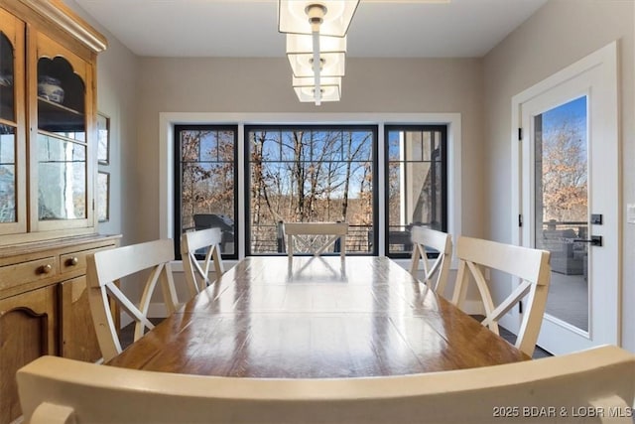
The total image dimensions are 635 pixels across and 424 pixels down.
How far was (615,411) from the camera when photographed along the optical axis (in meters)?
0.32

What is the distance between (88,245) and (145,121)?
190 centimetres

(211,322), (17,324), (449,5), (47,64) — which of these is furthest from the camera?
(449,5)

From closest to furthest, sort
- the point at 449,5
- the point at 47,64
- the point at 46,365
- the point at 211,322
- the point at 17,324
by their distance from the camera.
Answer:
the point at 46,365 → the point at 211,322 → the point at 17,324 → the point at 47,64 → the point at 449,5

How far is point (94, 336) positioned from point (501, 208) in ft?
10.6

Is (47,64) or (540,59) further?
(540,59)

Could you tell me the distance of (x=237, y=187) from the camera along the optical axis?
147 inches

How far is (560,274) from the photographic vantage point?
8.52 feet

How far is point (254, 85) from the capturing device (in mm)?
3592

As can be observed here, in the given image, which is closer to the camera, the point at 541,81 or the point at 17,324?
the point at 17,324

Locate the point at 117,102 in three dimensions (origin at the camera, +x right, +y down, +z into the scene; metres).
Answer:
(-1.72, -0.94, 3.22)

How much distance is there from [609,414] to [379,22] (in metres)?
3.09

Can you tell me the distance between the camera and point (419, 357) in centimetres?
82

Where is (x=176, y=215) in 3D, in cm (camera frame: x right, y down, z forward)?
(-141, 4, 374)

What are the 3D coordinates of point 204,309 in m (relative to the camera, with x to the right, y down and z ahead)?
(-0.37, 0.32, 1.22)

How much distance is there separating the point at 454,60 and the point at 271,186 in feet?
7.15

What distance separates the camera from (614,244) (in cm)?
205

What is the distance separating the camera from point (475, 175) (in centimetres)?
366

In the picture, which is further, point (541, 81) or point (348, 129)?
point (348, 129)

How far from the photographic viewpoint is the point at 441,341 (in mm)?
929

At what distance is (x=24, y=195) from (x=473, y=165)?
3488mm

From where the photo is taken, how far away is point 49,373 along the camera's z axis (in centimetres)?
30

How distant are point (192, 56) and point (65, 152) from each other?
187cm
